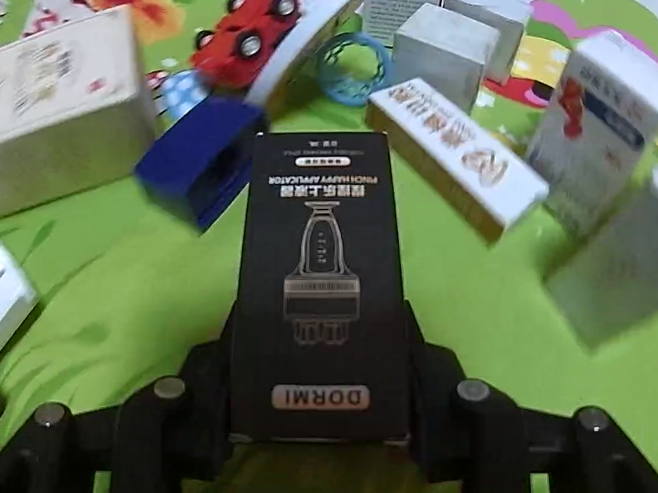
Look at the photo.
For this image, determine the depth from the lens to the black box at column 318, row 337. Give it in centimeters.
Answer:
8.3cm
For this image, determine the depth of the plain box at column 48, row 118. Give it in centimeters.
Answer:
11.6cm
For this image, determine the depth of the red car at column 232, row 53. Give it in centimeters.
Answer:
16.8cm
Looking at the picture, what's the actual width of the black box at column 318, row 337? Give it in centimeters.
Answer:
3.6cm
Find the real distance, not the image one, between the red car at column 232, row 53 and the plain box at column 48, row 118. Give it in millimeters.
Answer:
82mm
